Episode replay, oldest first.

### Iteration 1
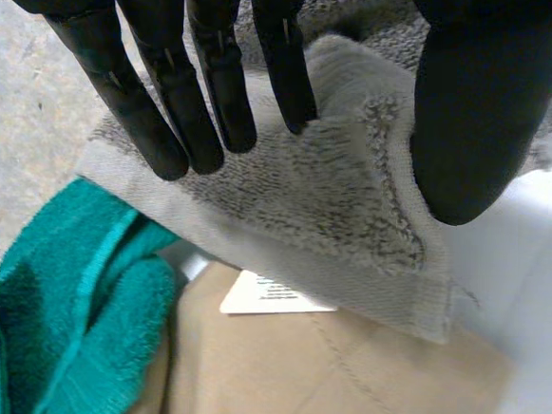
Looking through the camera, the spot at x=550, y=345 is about 173 mm away.
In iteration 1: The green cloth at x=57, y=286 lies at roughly 191 mm from the camera.
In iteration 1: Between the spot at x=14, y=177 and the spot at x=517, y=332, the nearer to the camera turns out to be the spot at x=517, y=332.

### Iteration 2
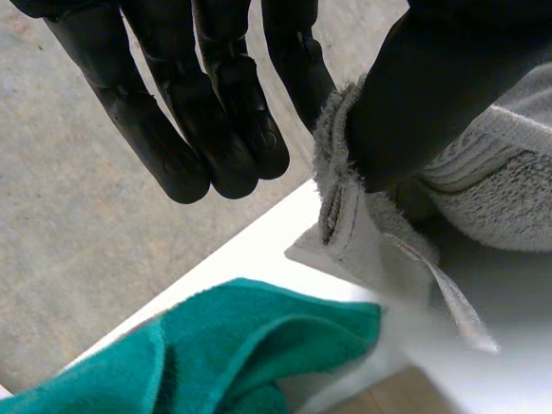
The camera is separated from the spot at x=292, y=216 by 549 mm.
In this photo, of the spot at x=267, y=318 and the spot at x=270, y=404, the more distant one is the spot at x=267, y=318.
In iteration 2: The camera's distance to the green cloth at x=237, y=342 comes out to 239 mm.
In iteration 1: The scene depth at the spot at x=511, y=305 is 184 mm.
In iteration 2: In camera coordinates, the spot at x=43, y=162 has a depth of 509 mm.
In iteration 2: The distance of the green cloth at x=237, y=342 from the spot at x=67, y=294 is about 415 mm.
